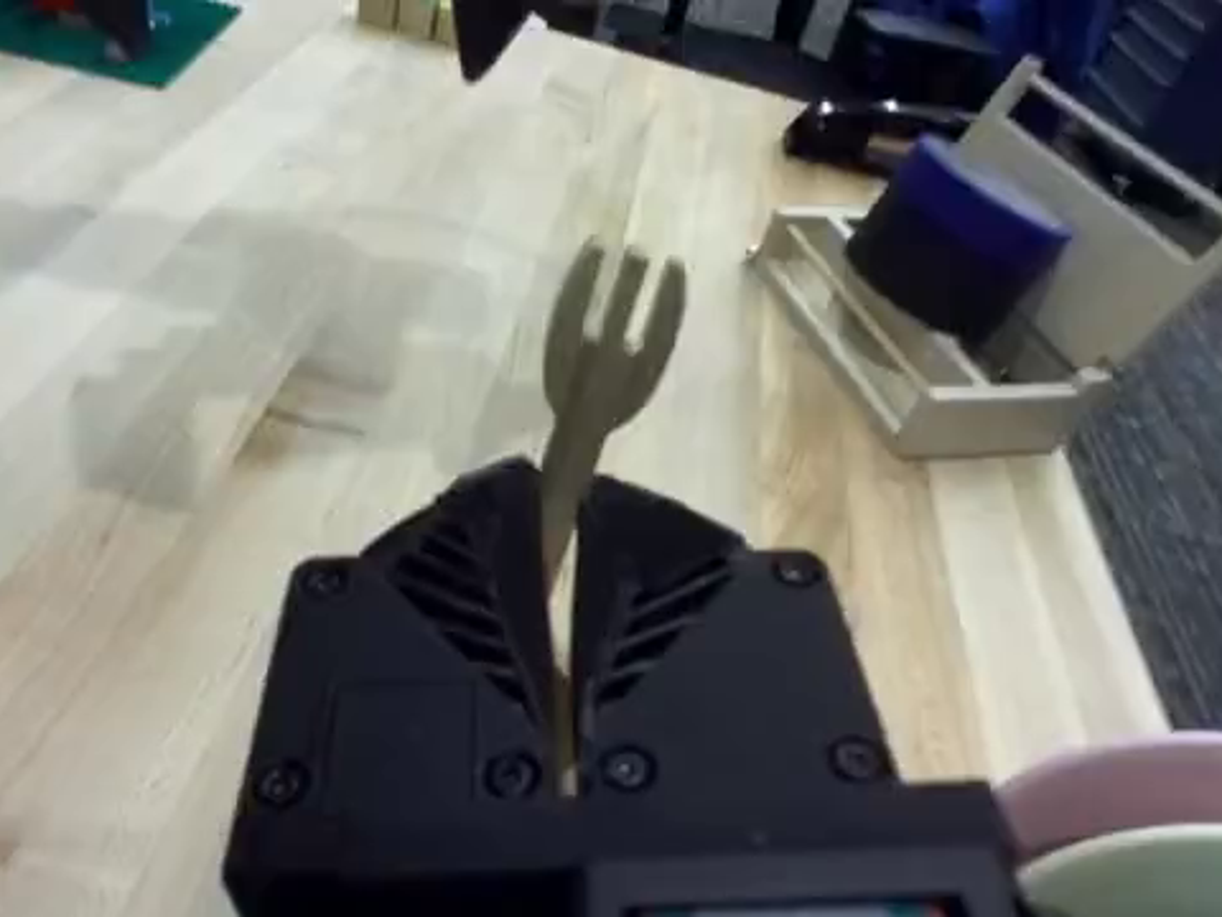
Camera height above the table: 284 mm
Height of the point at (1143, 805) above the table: 94 mm
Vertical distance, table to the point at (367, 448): 0 mm
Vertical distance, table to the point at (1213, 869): 105 mm
